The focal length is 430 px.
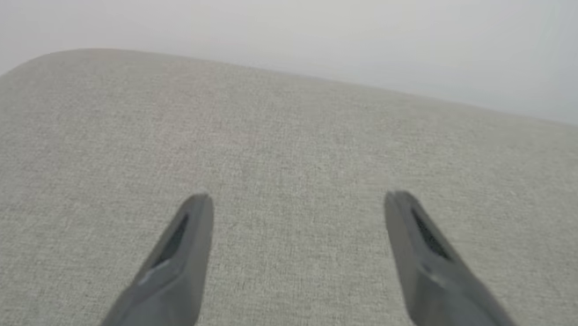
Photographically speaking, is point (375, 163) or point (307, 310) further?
point (375, 163)

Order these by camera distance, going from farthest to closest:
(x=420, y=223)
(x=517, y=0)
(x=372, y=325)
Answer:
(x=517, y=0) → (x=372, y=325) → (x=420, y=223)

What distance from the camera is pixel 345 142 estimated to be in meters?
0.348

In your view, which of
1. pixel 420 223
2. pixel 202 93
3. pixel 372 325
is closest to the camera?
pixel 420 223

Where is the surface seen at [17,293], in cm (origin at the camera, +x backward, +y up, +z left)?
(-22.2, -6.6, 13.7)

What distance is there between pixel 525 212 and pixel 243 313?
21.1 centimetres

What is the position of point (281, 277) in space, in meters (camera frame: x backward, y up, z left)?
(-0.240, -0.063, 0.004)

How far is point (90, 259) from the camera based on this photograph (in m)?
0.240

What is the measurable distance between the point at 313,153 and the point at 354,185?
0.044 meters

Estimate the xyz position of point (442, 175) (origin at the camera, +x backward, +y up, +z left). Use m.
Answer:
(-0.325, -0.009, -0.117)

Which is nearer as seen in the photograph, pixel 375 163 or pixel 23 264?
pixel 23 264

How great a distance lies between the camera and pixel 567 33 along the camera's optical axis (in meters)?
0.568

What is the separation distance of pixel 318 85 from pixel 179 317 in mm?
371

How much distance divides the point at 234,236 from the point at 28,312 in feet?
0.357

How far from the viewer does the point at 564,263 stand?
26.9cm

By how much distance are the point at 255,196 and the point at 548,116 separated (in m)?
0.560

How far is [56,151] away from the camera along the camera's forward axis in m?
0.313

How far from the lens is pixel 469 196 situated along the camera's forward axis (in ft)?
1.015

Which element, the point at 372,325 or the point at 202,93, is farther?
the point at 202,93

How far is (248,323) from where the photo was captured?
219mm

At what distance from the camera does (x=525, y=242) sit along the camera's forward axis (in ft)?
0.913

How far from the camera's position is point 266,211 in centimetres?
27.8
